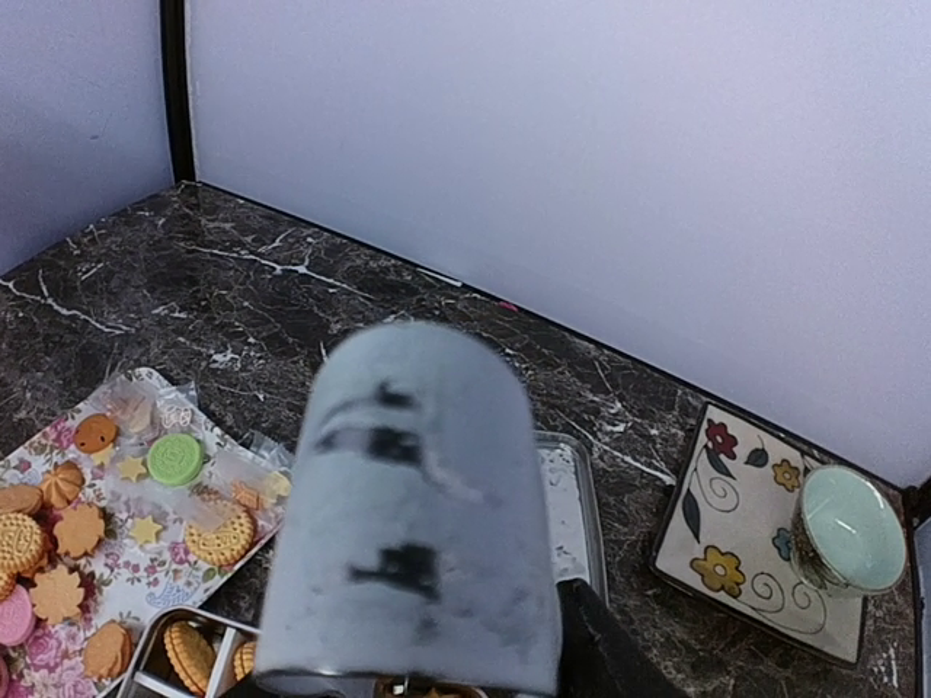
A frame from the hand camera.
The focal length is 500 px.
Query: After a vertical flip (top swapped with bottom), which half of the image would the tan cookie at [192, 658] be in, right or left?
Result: left
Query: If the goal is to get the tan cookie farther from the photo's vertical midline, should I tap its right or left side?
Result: right
